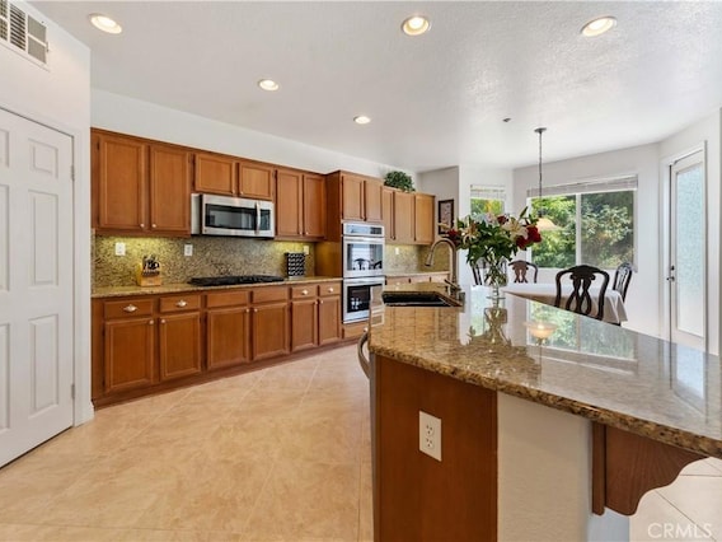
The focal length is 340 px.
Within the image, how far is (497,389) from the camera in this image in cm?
74

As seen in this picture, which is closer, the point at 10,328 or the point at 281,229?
the point at 10,328

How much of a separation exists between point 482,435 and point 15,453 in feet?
8.82

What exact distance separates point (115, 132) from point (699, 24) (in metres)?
4.31

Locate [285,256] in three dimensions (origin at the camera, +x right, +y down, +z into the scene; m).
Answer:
(-0.97, -0.19, 4.32)

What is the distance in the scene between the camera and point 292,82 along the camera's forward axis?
2915 mm

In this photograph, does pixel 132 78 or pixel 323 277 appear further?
pixel 323 277

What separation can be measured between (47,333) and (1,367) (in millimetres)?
300

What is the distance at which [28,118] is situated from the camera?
6.61ft

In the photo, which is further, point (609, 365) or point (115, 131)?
point (115, 131)

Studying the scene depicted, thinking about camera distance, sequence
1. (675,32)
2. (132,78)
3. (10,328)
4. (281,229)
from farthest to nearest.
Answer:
(281,229) → (132,78) → (675,32) → (10,328)

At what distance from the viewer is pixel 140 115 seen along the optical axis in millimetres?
3267

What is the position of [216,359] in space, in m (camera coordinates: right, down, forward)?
(-1.40, 0.85, 3.25)

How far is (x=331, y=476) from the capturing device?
1.86 metres

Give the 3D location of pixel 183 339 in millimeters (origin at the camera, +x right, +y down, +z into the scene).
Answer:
(-1608, 616, 3040)

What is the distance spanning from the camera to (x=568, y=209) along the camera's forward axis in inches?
215

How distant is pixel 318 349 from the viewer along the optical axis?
418 cm

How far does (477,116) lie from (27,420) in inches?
177

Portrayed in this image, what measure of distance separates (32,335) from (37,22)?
1.94 meters

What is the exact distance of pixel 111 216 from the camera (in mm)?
2850

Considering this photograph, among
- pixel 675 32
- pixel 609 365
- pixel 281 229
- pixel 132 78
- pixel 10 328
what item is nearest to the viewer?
pixel 609 365

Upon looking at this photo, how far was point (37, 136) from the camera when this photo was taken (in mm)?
2077

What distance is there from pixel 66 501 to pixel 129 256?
2146 millimetres
